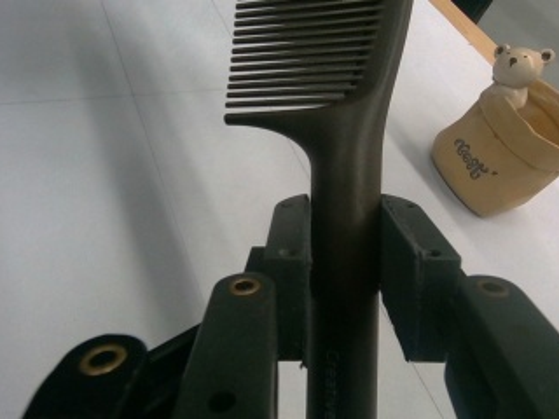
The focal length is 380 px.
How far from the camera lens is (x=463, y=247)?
255mm

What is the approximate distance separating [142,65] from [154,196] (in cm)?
11.8

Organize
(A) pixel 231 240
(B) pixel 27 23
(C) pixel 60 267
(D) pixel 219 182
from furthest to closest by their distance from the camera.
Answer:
(B) pixel 27 23, (D) pixel 219 182, (A) pixel 231 240, (C) pixel 60 267

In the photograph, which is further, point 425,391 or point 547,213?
point 547,213

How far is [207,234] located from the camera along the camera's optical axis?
0.217 m

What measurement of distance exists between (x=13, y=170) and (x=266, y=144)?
5.73 inches

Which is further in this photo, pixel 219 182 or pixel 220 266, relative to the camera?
pixel 219 182

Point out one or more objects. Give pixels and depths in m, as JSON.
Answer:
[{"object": "cream bear", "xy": [519, 65], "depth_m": 0.218}, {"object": "tan cup", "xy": [507, 157], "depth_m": 0.235}, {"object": "dark comb", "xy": [334, 79], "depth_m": 0.084}]

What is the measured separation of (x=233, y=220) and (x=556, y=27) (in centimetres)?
166.0

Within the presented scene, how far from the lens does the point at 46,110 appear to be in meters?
0.240

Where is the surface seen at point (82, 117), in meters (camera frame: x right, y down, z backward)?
(-0.121, -0.057, -0.244)

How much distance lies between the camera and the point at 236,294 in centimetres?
6.8

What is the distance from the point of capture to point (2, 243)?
0.624ft

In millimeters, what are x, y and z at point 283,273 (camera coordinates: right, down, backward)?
(1, 12, -72)

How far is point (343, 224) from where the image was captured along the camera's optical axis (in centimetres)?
8.3

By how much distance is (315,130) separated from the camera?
84mm

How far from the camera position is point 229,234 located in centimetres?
22.0

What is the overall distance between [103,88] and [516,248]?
12.23 inches
